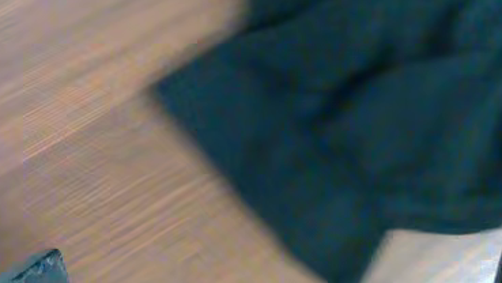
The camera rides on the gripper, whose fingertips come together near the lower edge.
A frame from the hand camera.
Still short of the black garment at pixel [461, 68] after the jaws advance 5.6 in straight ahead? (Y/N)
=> Y
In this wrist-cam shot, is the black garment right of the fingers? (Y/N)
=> Y
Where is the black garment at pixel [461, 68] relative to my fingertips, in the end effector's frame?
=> 5.7 in right, 2.1 in down, 10.8 in forward
